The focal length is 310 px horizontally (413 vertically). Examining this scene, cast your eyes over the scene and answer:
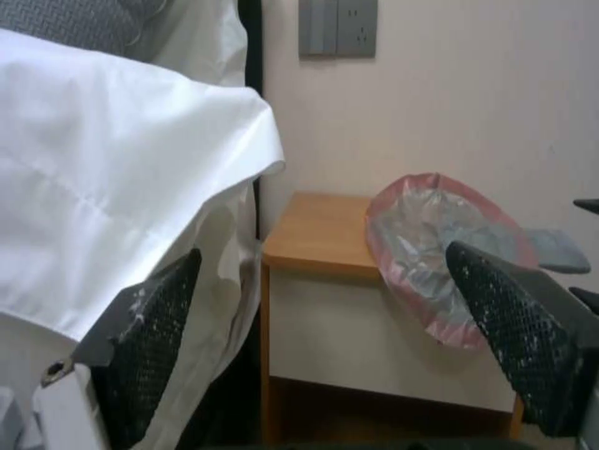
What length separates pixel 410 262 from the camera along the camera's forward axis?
371 millimetres

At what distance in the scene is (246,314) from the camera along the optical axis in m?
0.578

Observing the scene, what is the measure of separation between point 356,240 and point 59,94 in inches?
16.03

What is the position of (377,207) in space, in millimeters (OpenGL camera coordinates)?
(133, 29, -515)

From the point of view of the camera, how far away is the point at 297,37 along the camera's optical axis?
662 mm

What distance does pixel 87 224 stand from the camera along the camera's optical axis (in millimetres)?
144

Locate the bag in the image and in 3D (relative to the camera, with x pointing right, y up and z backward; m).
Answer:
(430, 244), at (0.181, -0.014, -0.415)

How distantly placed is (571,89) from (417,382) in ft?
1.796

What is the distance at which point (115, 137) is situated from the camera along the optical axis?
14.7cm

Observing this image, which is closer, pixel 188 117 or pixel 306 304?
pixel 188 117

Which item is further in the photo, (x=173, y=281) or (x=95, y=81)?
(x=95, y=81)

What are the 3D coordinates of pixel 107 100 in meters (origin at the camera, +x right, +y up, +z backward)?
(-0.095, 0.049, -0.150)

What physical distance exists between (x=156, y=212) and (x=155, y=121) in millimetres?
34

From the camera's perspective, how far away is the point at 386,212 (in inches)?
19.72

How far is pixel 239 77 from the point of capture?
1.932 ft

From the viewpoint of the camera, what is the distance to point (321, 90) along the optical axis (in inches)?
26.88

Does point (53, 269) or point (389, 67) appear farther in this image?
point (389, 67)

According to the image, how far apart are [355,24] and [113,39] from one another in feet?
1.506
